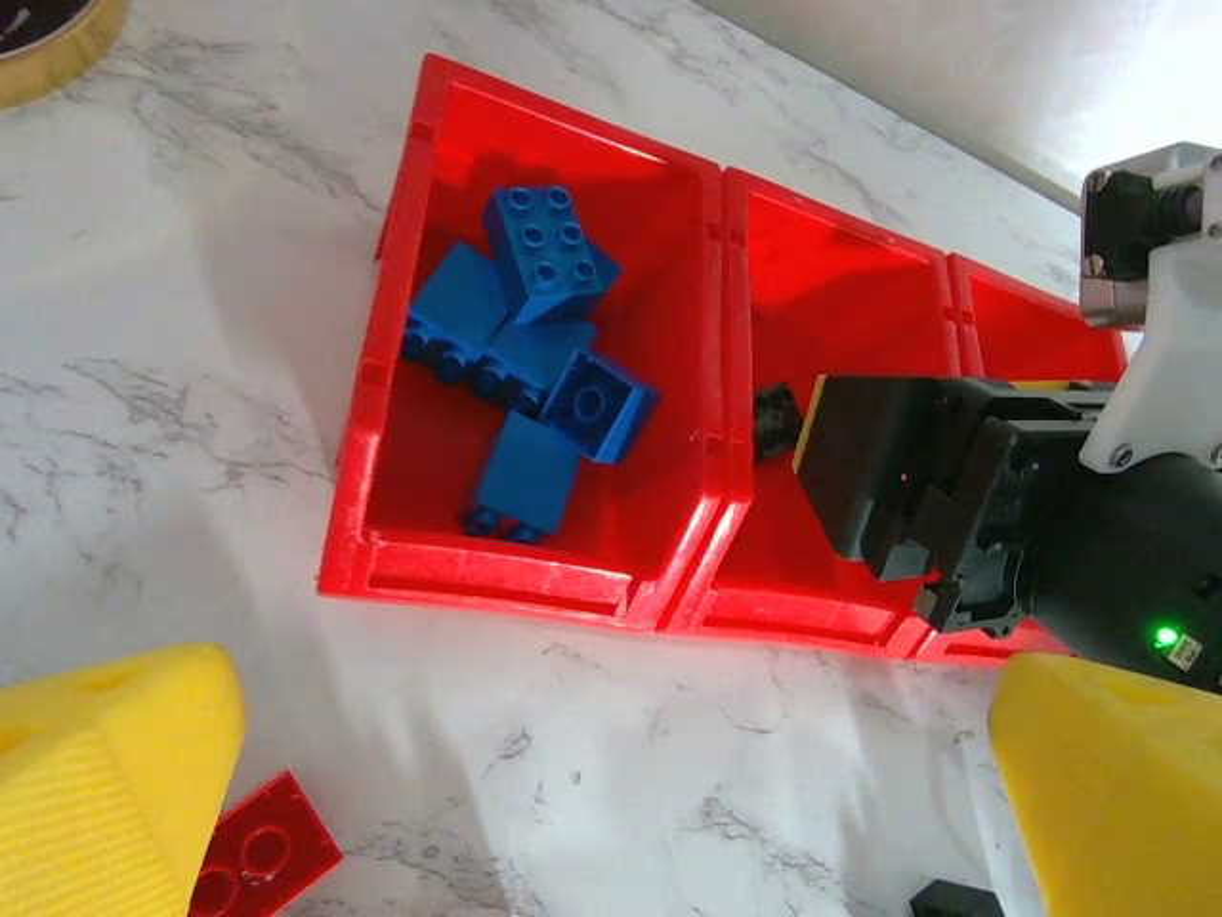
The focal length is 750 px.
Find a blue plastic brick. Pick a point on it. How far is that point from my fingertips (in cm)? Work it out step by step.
Where the fingertips would meet: at (616, 688), depth ~ 9.5 cm
Blue plastic brick: at (600, 409), depth ~ 27.1 cm
Forward = object depth - fingertip depth = 27.1 - 9.5 = 17.6 cm
Right of the fingertips ~ -0.4 cm
Down from the fingertips ~ -4.6 cm
Total distance = sqrt(forward**2 + right**2 + down**2) = sqrt(17.6**2 + (-0.4)**2 + (-4.6)**2) = 18.2 cm
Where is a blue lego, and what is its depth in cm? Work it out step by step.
Pixel: (554, 276)
Opposite edges: (532, 187), (574, 318)
Apparent span = sqrt((574 - 532)**2 + (318 - 187)**2) = 138 px
True span ~ 5.2 cm
Distance from the camera = focal length * true span / apparent span = 750 * 5.2 / 138 = 28.3 cm
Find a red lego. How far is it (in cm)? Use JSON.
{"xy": [270, 851], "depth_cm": 21.6}
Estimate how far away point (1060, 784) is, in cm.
8.2
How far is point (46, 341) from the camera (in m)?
0.251
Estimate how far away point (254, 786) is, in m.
0.237
